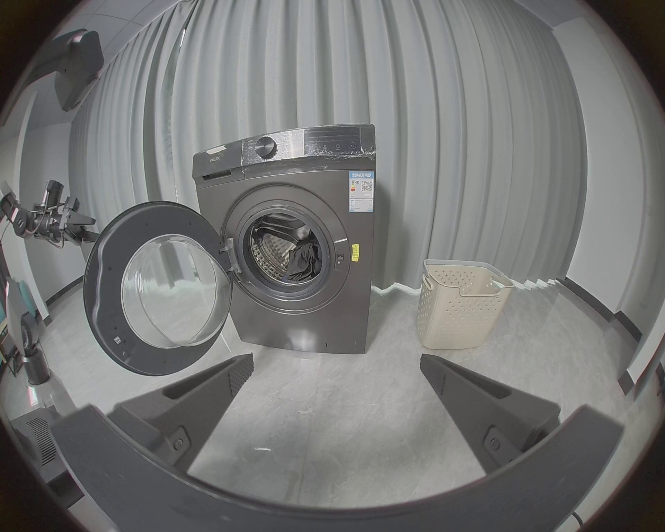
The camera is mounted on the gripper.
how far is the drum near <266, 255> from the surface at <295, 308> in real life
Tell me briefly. approx 37.2 centimetres
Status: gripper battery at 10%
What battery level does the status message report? 10%
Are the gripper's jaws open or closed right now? The gripper's jaws are open, with a wide gap between them.
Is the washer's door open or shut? The washer's door is wide open.
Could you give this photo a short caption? A dark front-loading washing machine and a cream laundry basket stand in front of pale grey curtains.
